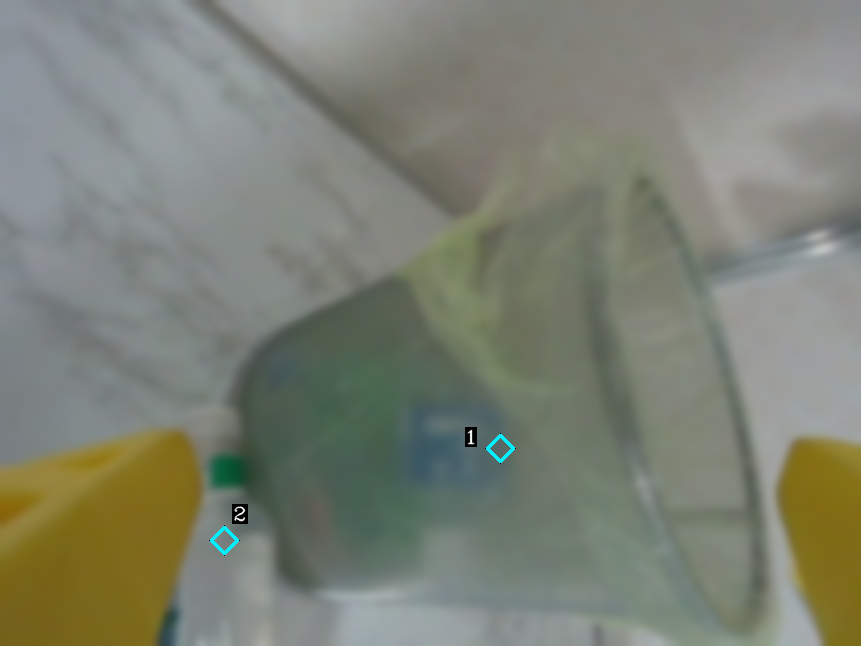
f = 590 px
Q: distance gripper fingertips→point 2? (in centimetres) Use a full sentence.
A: The distance from the fingertips to point 2 is 28.6 cm.
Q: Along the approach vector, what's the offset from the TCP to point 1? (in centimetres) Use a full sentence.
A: Projected onto the approach axis, the distance from the fingertips to point 1 comes to 11.9 cm.
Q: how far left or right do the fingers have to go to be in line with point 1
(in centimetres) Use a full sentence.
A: Lining my fingers up with point 1 takes a sideways move of 0.5 cm to the right.
